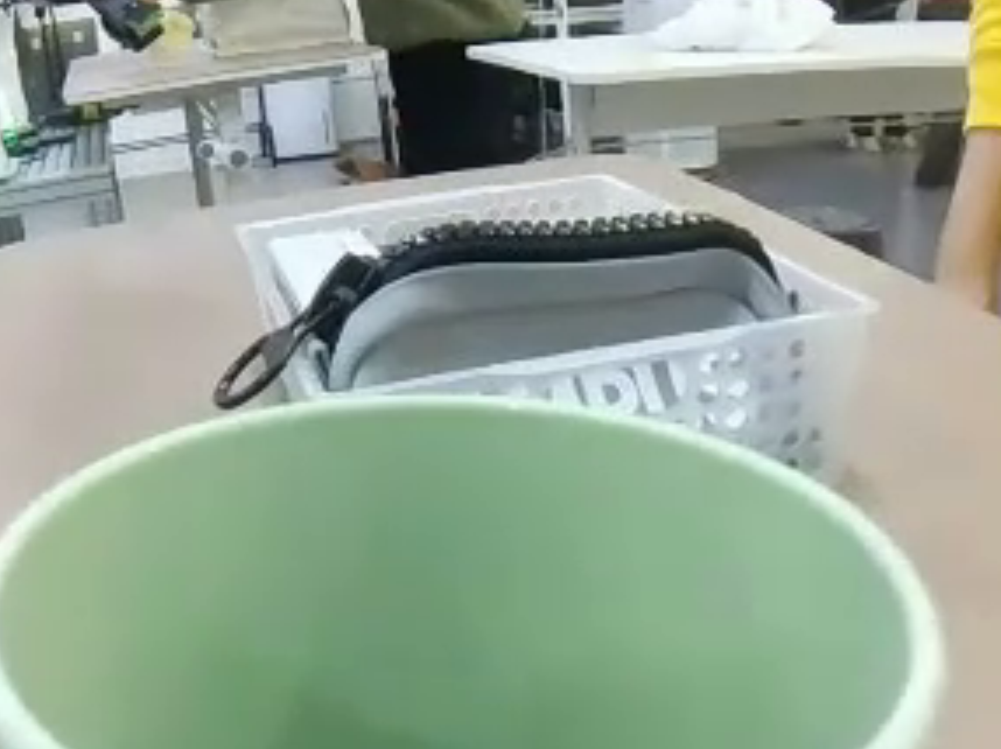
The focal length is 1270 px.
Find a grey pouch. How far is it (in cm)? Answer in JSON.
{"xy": [467, 295], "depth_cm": 45.2}
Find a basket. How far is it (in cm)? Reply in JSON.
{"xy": [761, 383], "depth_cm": 44.4}
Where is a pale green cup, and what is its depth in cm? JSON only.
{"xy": [456, 747], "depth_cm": 14.3}
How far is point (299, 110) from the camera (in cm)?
472.8
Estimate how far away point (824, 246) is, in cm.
78.7
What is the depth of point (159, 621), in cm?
12.7
